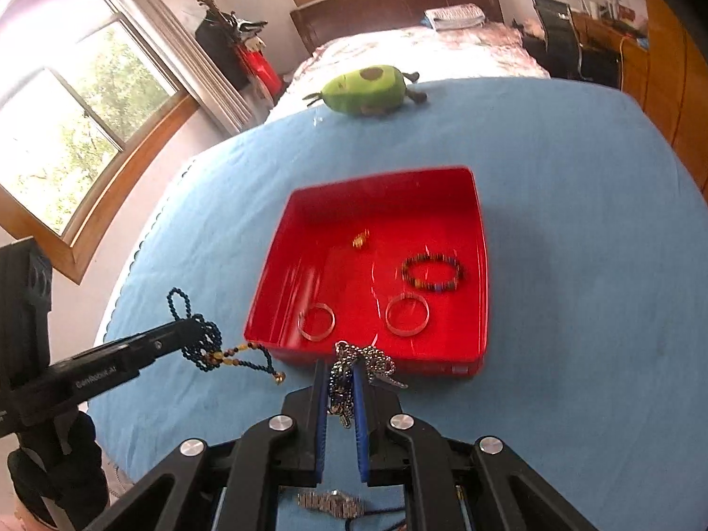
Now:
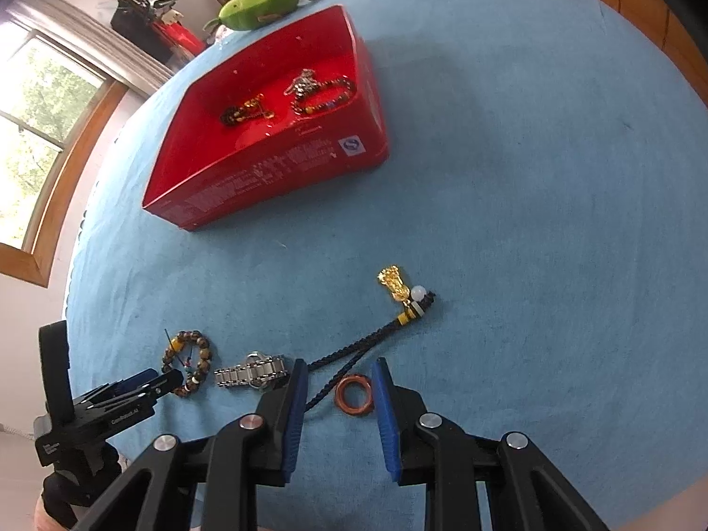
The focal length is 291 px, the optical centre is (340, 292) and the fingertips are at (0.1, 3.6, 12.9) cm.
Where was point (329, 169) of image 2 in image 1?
[433, 372]
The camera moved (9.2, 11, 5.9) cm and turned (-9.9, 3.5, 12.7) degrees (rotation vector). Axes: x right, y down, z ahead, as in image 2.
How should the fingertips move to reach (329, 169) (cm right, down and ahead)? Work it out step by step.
Match in image 1: (433, 372)
Lens distortion: too large to triangulate
Depth ≈ 21.9 cm
Right of the camera ≈ -0.9 cm
Down from the camera ≈ -9.9 cm
Offset = (right, down, depth) - fingertips = (-0.9, -9.9, 21.9) - (0.1, 3.6, 12.9) = (-1.0, -13.5, 9.0) cm
Between the fingers? no
